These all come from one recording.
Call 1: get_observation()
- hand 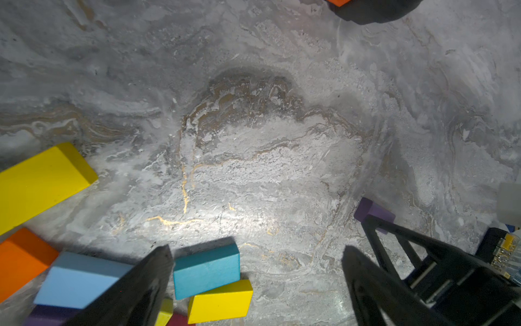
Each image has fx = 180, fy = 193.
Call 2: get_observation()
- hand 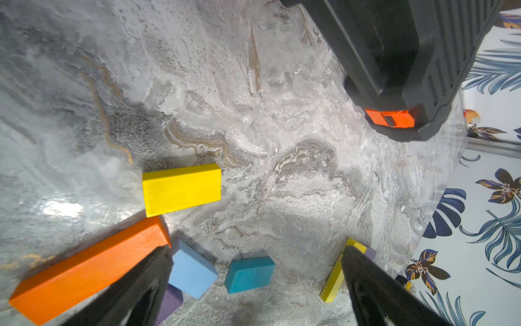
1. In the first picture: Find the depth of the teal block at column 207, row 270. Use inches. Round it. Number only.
7
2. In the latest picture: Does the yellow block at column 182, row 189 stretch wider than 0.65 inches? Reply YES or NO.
YES
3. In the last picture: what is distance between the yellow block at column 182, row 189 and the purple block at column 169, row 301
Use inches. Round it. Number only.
4
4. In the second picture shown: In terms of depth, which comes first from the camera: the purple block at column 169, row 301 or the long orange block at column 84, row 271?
long orange block
